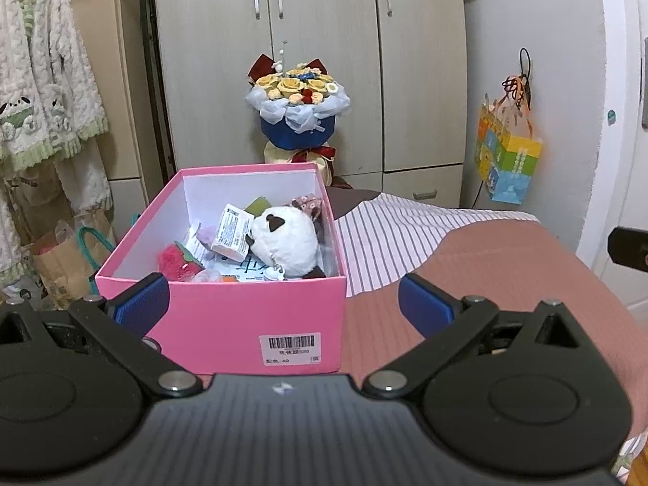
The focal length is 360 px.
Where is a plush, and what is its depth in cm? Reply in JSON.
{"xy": [282, 237], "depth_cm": 39.5}
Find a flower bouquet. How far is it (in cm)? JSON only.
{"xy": [298, 103], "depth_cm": 85.5}
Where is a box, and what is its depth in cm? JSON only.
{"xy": [218, 326], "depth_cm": 27.0}
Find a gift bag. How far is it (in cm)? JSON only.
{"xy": [63, 268], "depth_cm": 97.4}
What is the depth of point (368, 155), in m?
1.20
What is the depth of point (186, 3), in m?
0.98
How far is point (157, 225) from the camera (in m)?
0.41
